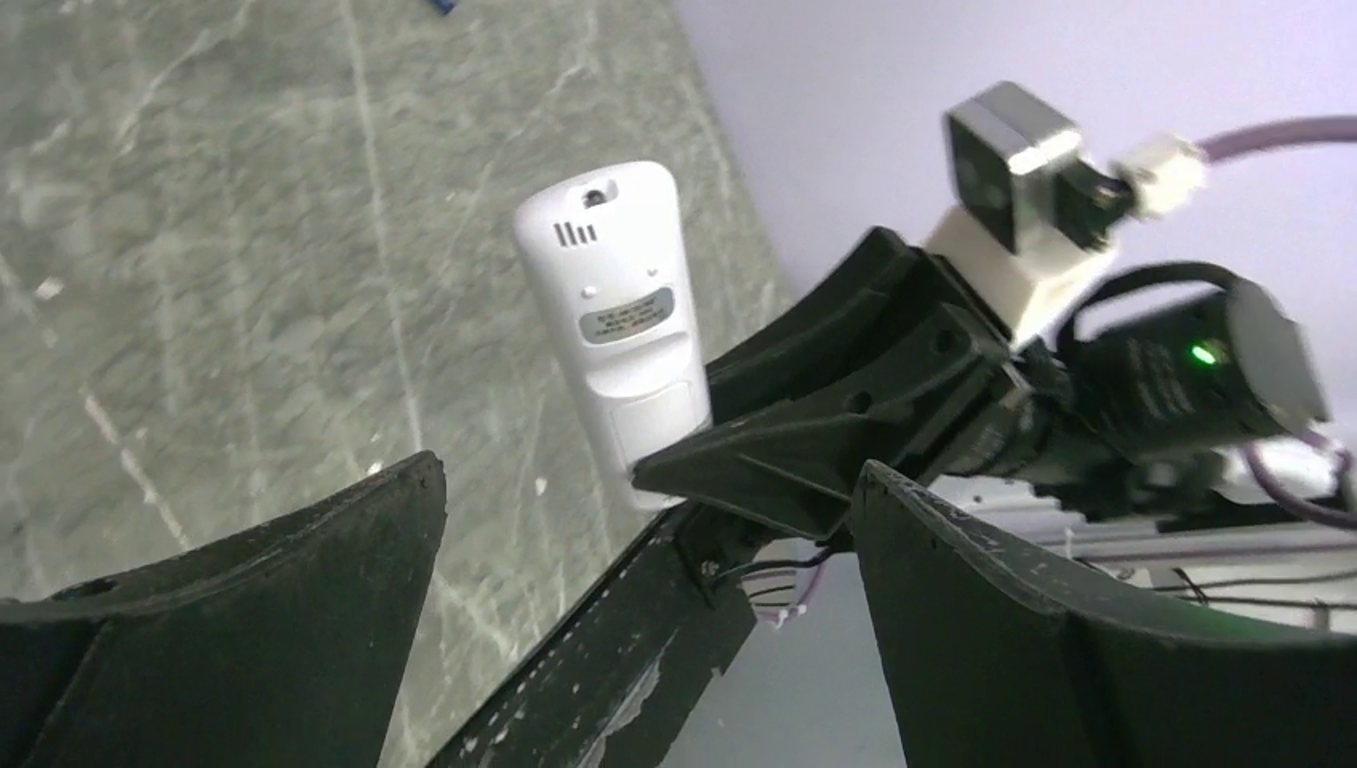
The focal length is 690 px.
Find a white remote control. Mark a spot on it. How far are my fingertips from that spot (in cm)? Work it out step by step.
Where the fingertips would meet: pixel (648, 469), depth ≈ 14.9 cm
White remote control: pixel (596, 224), depth ≈ 17.4 cm
Forward = object depth - fingertip depth = 17.4 - 14.9 = 2.5 cm
Right of the fingertips ≈ -1.4 cm
Down from the fingertips ≈ -5.9 cm
Total distance = sqrt(forward^2 + right^2 + down^2) = sqrt(2.5^2 + (-1.4)^2 + (-5.9)^2) = 6.6 cm
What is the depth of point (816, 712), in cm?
60.6
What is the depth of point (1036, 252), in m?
0.22
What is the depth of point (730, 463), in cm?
24.0
